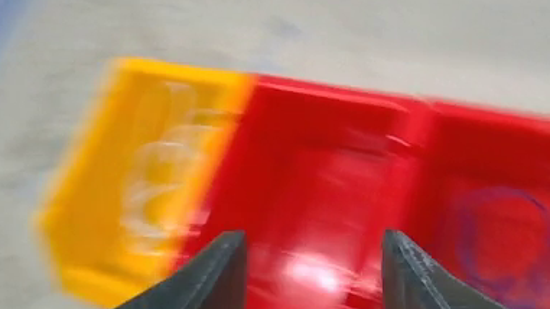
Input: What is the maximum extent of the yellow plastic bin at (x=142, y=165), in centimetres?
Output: Probably 18.6 centimetres.
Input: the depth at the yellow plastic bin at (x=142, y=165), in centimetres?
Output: It's roughly 44.8 centimetres from the lens.
